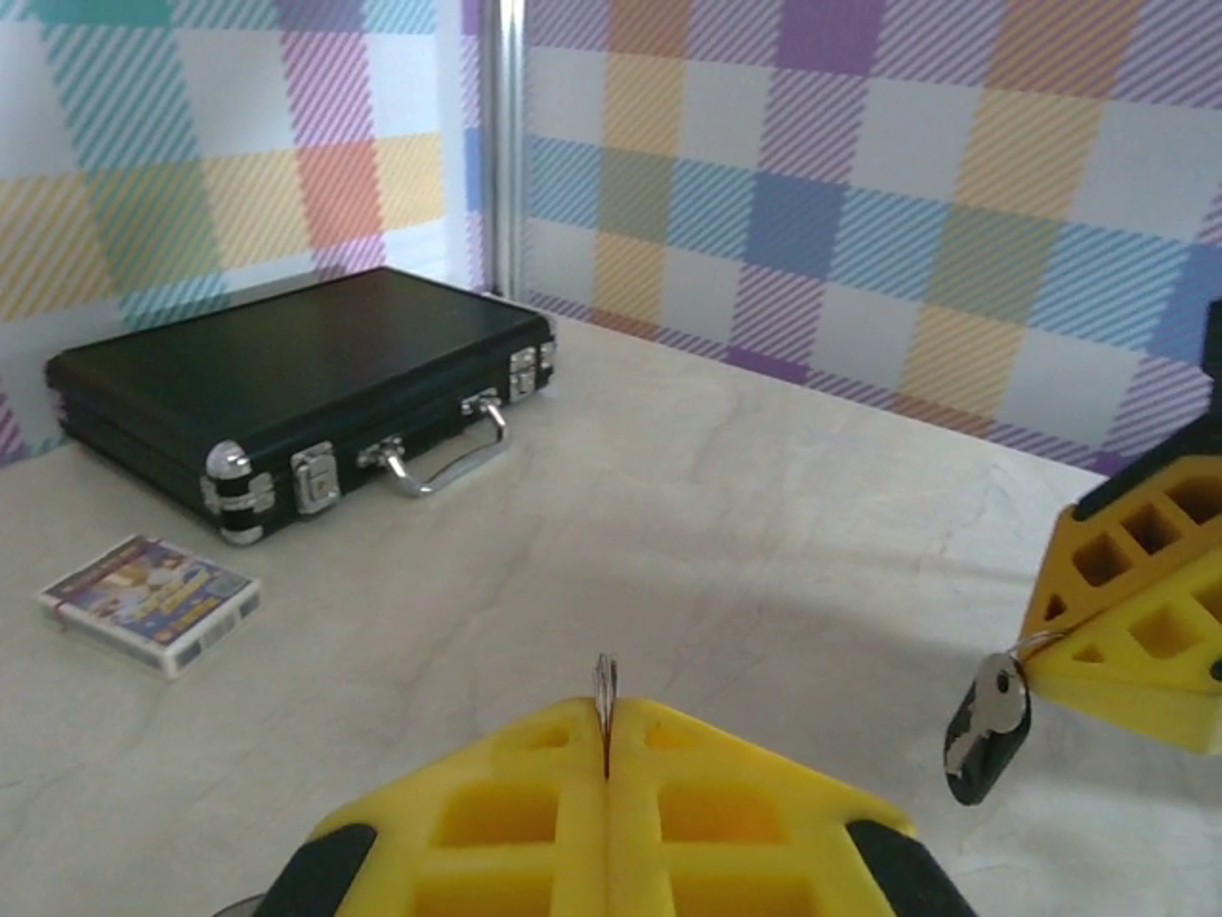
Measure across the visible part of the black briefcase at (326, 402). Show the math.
Real size: about 31.7 cm
Endpoints: (110, 460), (555, 341)
Size in the image = sqrt((555 - 110)^2 + (460 - 341)^2) = 461 px
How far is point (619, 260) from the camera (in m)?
0.83
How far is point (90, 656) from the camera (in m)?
0.35
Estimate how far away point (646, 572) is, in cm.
43.4
